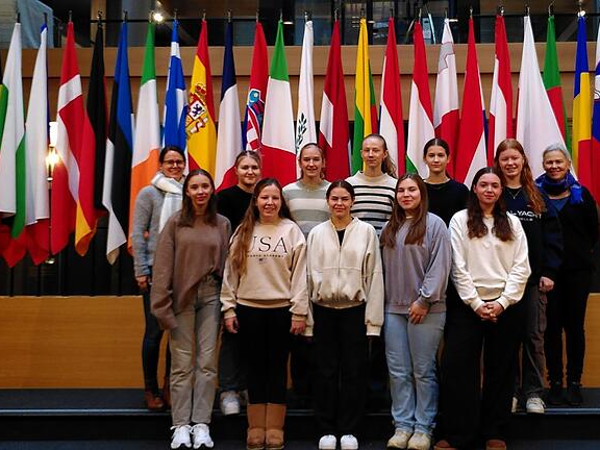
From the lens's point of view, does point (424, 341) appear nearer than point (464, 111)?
Yes

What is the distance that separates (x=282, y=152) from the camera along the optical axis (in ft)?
14.3

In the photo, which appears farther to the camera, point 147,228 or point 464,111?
point 464,111

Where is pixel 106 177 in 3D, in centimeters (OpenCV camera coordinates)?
(-133, -33, 424)

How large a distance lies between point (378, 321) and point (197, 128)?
2.10 metres

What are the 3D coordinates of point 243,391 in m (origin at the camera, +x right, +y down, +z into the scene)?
(-0.34, 1.00, 3.66)

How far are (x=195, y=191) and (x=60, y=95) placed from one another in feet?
6.25

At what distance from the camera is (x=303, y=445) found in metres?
3.33

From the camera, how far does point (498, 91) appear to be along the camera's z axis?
4.27m

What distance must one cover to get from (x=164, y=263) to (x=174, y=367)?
0.56 meters

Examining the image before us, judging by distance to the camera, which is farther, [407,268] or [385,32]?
[385,32]

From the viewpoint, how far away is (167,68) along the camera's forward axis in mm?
5163

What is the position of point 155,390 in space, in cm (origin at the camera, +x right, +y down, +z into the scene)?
(-85, 98, 363)

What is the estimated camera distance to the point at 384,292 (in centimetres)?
317

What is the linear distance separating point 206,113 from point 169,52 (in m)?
1.11

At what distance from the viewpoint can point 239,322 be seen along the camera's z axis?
10.5 ft

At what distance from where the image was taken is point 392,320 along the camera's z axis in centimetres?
314

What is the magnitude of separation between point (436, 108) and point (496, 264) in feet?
5.69

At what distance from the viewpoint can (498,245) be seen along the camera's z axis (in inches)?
119

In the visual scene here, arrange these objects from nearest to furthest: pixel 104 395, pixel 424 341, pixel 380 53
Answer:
pixel 424 341 → pixel 104 395 → pixel 380 53

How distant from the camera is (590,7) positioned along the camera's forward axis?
7309mm

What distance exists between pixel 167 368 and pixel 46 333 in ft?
4.04

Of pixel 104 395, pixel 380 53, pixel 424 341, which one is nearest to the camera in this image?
pixel 424 341
